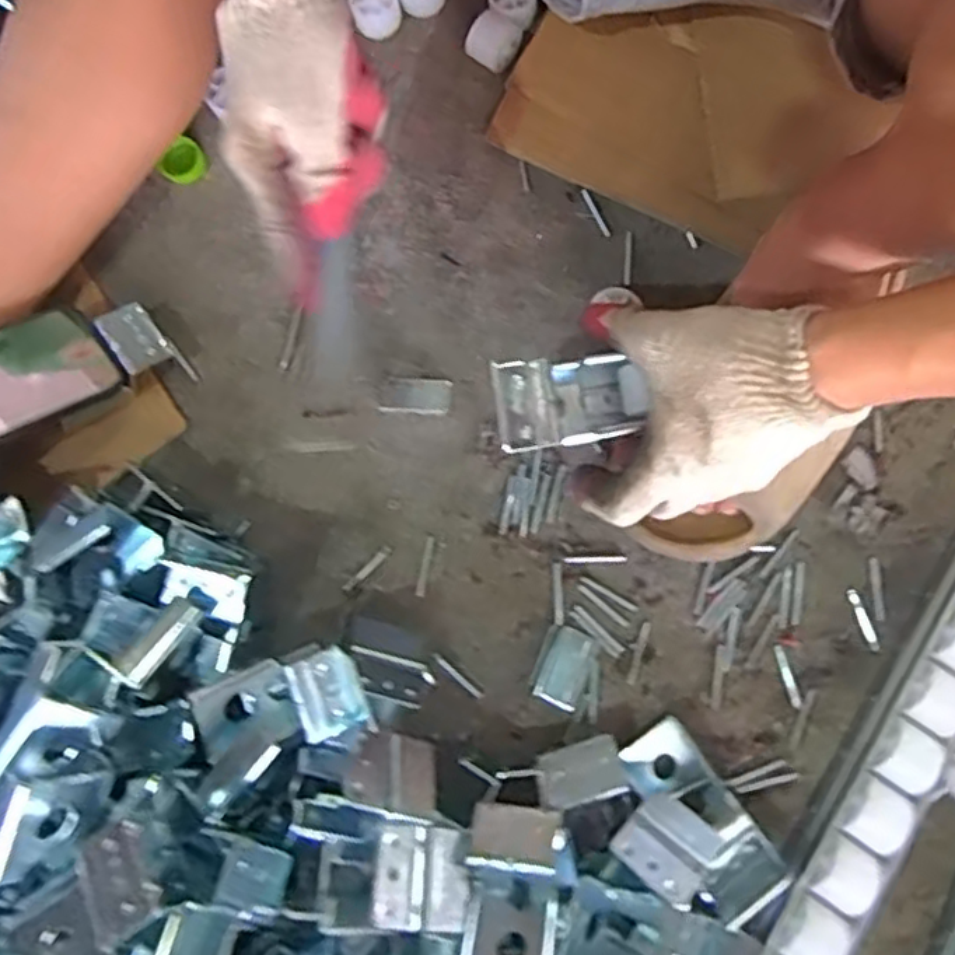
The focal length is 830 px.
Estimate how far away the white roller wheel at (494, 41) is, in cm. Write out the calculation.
Edge pixels: (506, 16), (476, 63)
Physical size ≈ 3.9 cm
Size in pixels = √((506 - 476)² + (63 - 16)²) = 56 px
Depth = focal length × physical size / size in pixels = 830 × 3.9 / 56 = 57.8 cm
